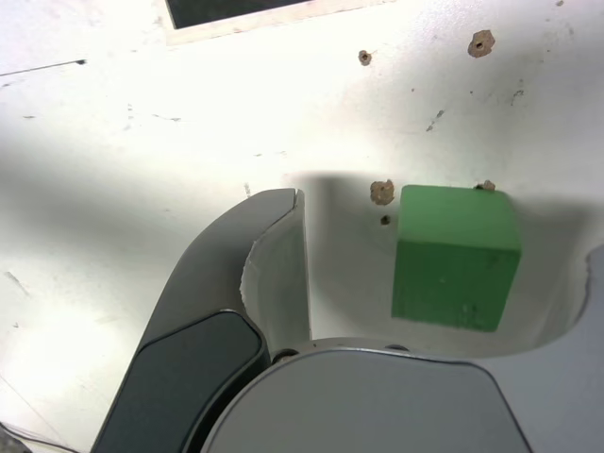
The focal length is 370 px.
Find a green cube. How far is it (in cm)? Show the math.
Location: (458, 247)
Opposite edges: (397, 253), (518, 263)
Span in the image = √((518 - 397)² + (263 - 253)²) = 121 px
Real span ≈ 3.6 cm
Distance from the camera = focal length · real span / span in the image = 370 · 3.6 / 121 = 11.0 cm
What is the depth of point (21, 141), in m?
0.200
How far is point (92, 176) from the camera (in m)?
0.202
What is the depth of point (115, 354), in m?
0.311
